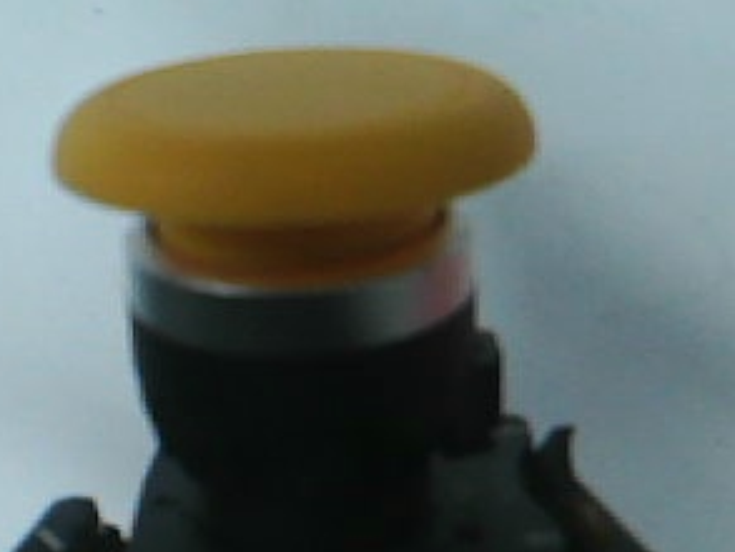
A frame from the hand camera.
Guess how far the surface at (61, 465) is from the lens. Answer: ~24.1cm
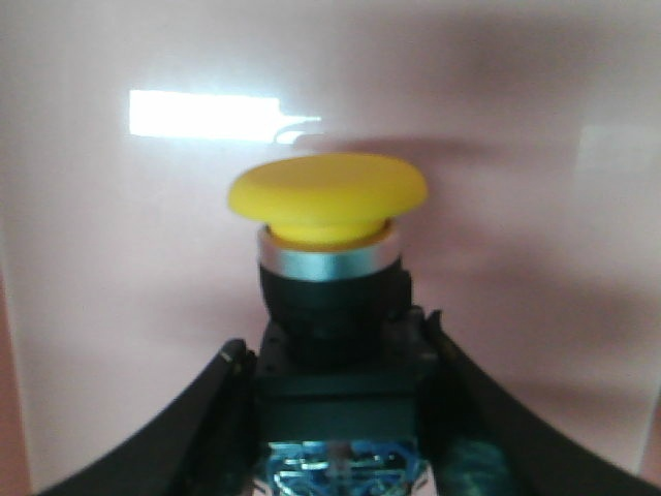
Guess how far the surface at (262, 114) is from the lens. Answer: ~15.1cm
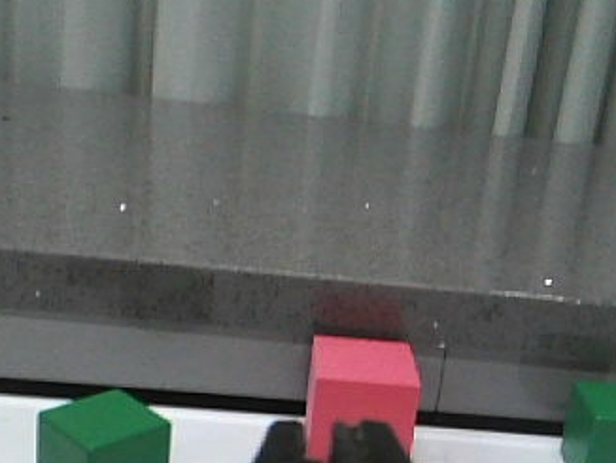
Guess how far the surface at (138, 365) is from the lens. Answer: ~59.0cm
